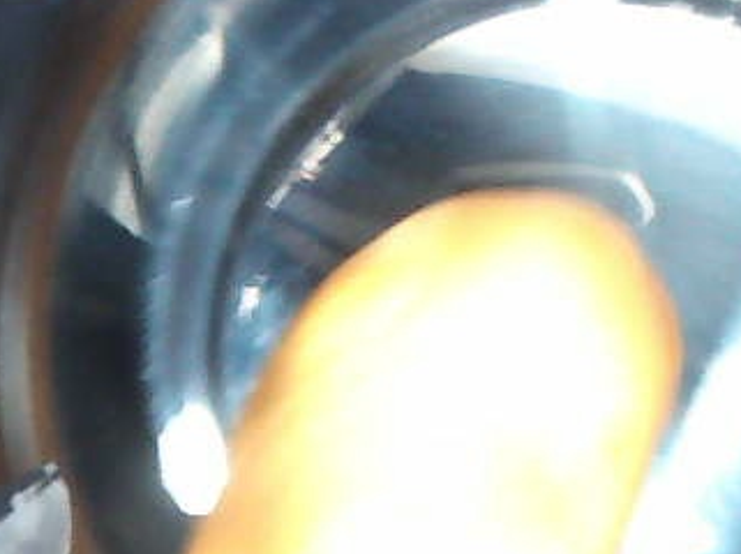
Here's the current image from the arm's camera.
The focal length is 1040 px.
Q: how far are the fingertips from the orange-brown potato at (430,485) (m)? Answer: 0.017 m.
